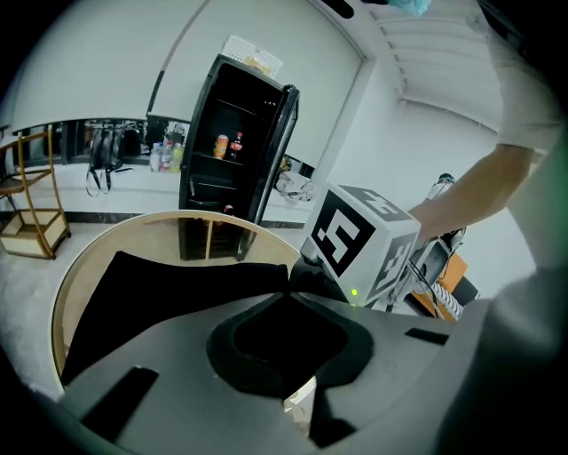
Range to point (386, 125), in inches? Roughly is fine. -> 61 inches or so.
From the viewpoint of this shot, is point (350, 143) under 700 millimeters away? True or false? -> False
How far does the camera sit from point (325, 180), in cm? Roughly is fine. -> 156 centimeters from the camera.
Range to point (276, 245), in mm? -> That's 487 millimeters.
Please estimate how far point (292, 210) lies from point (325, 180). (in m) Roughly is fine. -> It comes to 0.55 meters.
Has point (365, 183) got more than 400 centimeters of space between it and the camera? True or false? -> False
